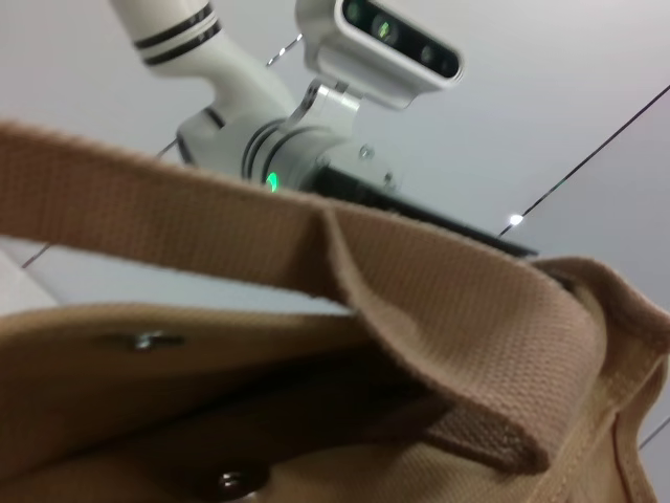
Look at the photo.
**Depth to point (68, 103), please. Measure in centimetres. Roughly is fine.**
Point (68, 103) sits about 73 centimetres away.

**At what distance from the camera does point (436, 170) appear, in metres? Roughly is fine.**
Somewhere near 0.89 metres.

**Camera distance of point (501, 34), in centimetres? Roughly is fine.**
Its depth is about 85 centimetres.

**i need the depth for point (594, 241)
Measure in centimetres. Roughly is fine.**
Estimated at 81 centimetres.

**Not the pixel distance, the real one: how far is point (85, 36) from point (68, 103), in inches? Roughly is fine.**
Looks like 3 inches.

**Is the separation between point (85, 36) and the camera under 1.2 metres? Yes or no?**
yes

